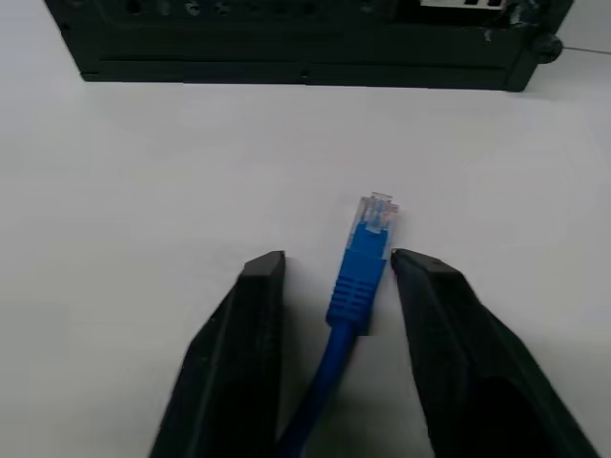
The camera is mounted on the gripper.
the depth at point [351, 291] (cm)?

I'd estimate 10 cm.

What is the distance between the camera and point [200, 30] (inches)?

Point [200, 30] sits about 6 in away.

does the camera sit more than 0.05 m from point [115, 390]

Yes

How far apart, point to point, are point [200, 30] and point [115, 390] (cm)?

About 13 cm apart.

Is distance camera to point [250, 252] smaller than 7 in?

Yes

